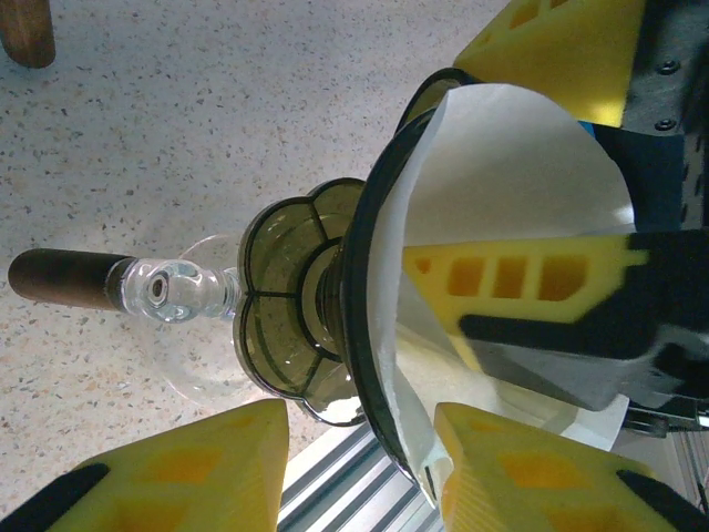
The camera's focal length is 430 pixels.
Operator: How far off is the spot at pixel [485, 372] from whoever took this picture in cm?
Robot: 11.4 cm
Operator: Find the distance between the white coffee filter at [500, 166] and the camera. (Unit: cm)
Robot: 11.1 cm
Operator: please estimate depth for the dark stub handle at [61, 277]
(Unit: cm)
Robot: 15.6 cm
Operator: What distance is the spot at pixel [399, 192] from the camera at in cm?
Robot: 8.7 cm
Operator: What's the camera depth reading for the spot at pixel [212, 185] in cm?
Robot: 25.9 cm
Operator: Let me know the depth of the spot at pixel [152, 481]. (Unit: cm)
Robot: 6.0 cm
Operator: From the camera, how far is the spot at pixel [475, 335] in cm?
Robot: 9.5 cm
